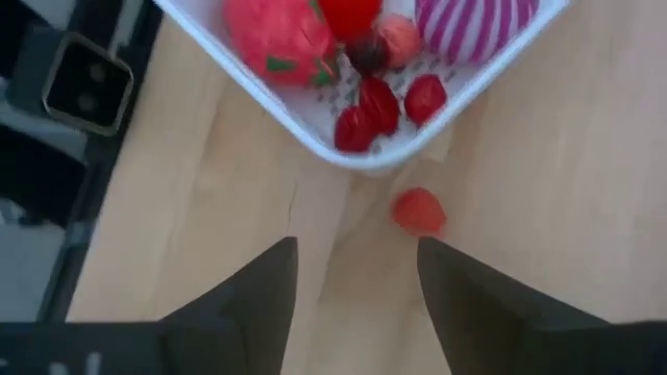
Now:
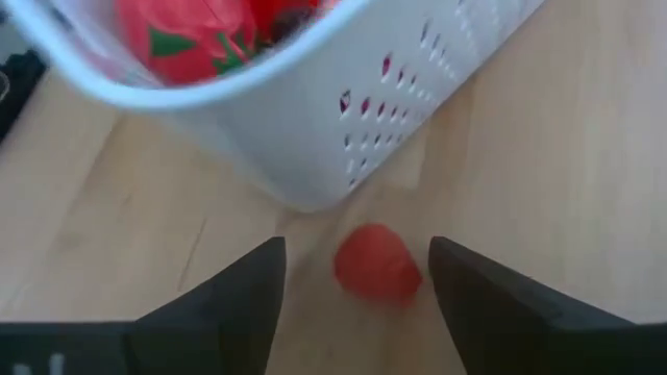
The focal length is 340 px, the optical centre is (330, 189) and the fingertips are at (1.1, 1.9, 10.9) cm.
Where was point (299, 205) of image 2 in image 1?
[365, 173]
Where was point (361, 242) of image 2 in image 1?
[411, 200]
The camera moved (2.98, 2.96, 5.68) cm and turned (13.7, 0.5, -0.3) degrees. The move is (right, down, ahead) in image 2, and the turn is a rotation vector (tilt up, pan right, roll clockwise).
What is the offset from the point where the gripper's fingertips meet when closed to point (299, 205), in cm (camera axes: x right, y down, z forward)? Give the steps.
In image 1: (365, 173)
Lens distortion: small
With the camera's turn undone = (365, 173) rotated by (-13.7, -0.5, 0.3) degrees = (362, 255)
Disparity in x = 362 - 299 = 63 px
Pixels from centre = 362 - 330 = 32 px
Depth = (focal length * move right - pixels from centre * move ahead) / disparity = (340 * 2.98 - 32 * 5.68) / 63 = (1013.2 - 181.76) / 63 = 831.44 / 63 = 13.2 cm
Right of the camera = (x - centre x) * depth / focal length = (299 - 330) * 13.2 / 340 = -1.2 cm
Down from the camera = (y - centre y) * depth / focal length = (205 - 189) * 13.2 / 340 = 0.6 cm
From the fingertips = (right, down, depth) - fingertips = (-1.2, 0.6, 13.2) - (1.1, 1.9, 10.9) = (-2.3, -1.3, 2.3) cm
Would the fingertips close on that exact spot? no
